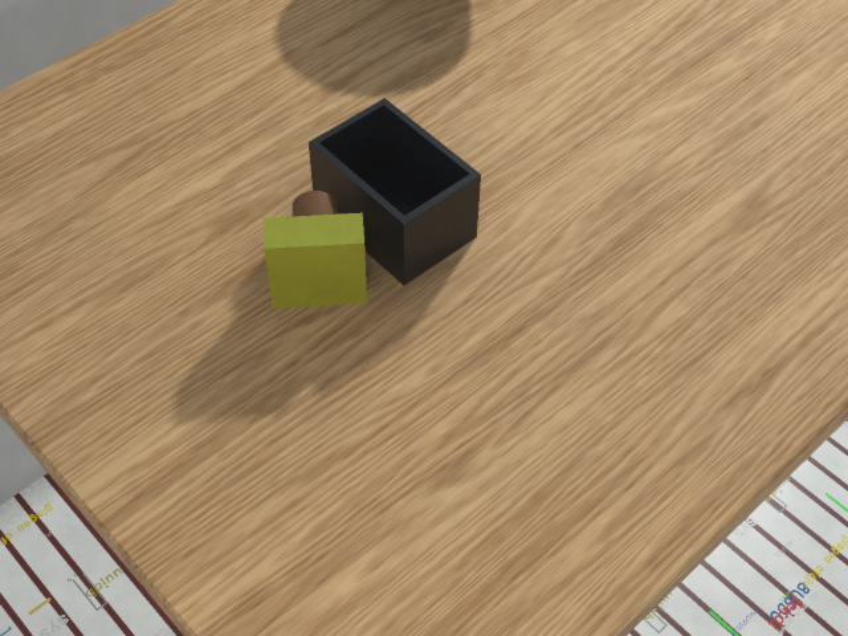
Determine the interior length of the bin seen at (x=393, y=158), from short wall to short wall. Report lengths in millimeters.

92 mm

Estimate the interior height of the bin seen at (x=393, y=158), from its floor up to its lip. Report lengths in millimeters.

60 mm

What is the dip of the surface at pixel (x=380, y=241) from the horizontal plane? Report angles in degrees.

90°

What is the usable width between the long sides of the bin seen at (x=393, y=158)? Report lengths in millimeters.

60 mm

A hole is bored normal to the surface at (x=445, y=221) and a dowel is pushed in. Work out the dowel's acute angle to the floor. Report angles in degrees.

0°

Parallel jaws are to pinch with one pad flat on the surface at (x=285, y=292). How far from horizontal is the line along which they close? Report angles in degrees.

0°

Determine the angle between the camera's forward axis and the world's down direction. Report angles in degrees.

38°

